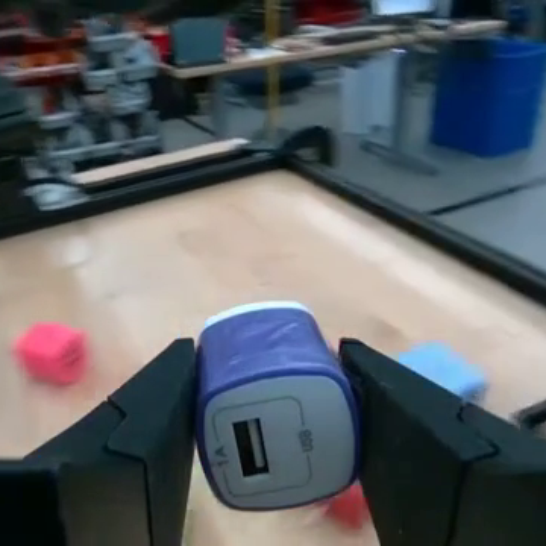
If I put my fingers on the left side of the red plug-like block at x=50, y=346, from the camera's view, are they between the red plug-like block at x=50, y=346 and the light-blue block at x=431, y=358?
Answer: No.
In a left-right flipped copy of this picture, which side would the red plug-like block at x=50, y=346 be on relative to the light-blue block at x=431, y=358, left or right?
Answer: Right.
